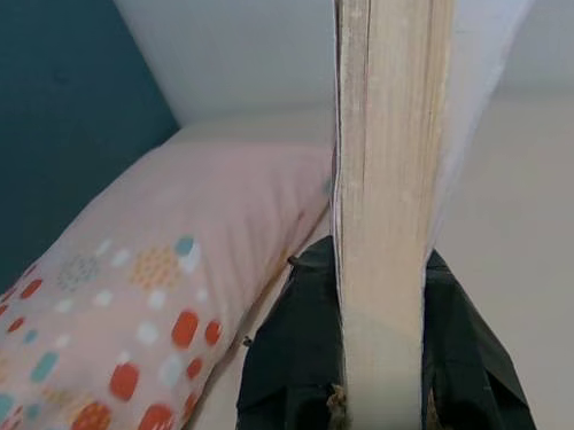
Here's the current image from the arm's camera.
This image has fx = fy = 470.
> Taking depth into account, what's the distance between pixel (424, 401) and pixel (161, 292)?
A) 446 mm B) 883 mm
A) 446 mm
> Is pixel (18, 314) farther from the camera than pixel (431, 297), or is it the other way around?
A) pixel (431, 297) B) pixel (18, 314)
B) pixel (18, 314)
> Guess how far pixel (130, 29) is from the lens.
A) 4419 mm B) 9236 mm C) 2114 mm D) 1011 mm
D) 1011 mm
> What is the true 3D distance from pixel (309, 303) to pixel (18, 314)?
A) 320 mm B) 515 mm C) 831 mm
B) 515 mm
